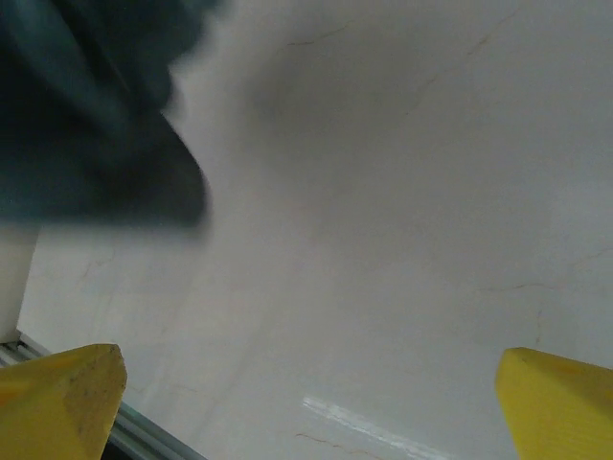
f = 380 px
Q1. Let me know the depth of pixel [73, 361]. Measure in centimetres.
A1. The camera sees pixel [73, 361] at a depth of 8.0cm.

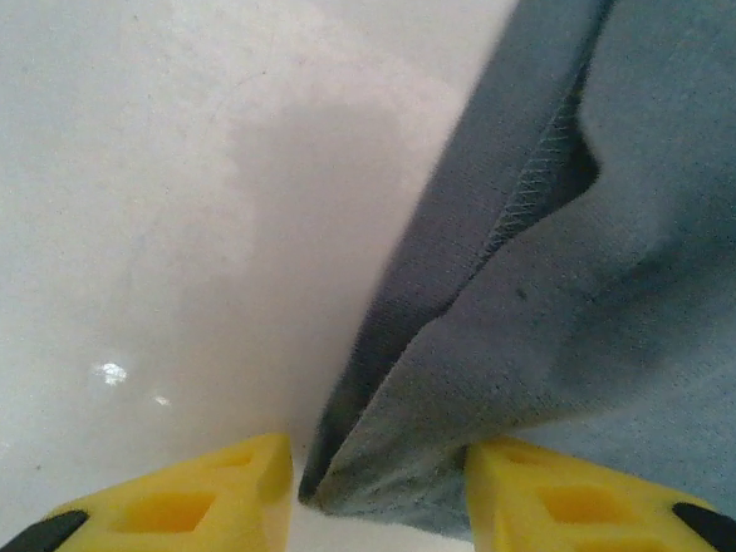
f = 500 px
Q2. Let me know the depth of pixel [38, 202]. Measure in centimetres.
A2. The camera sees pixel [38, 202] at a depth of 8.2cm.

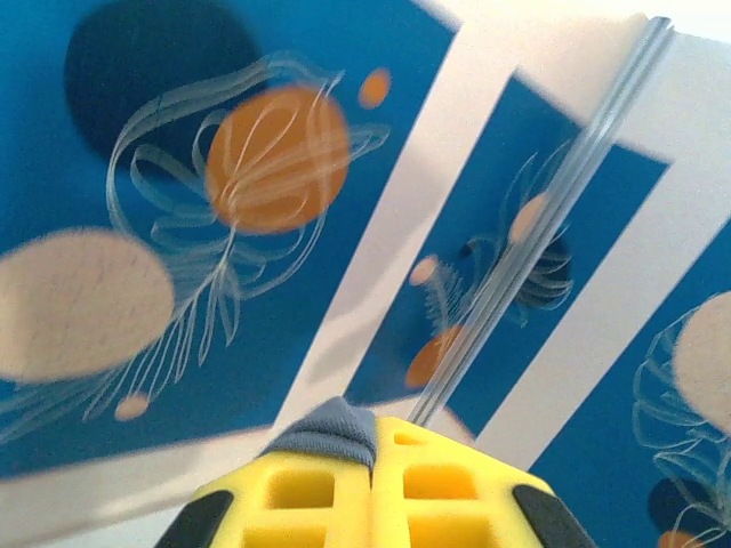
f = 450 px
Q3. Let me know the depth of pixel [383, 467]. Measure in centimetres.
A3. The camera sees pixel [383, 467] at a depth of 7.0cm.

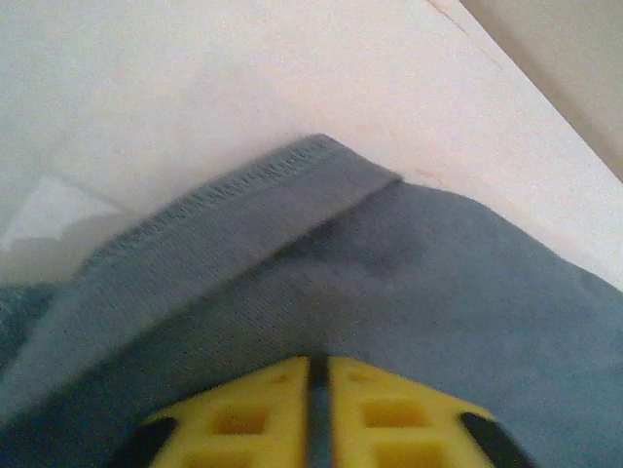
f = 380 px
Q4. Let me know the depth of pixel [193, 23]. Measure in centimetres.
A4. The camera sees pixel [193, 23] at a depth of 8.6cm.

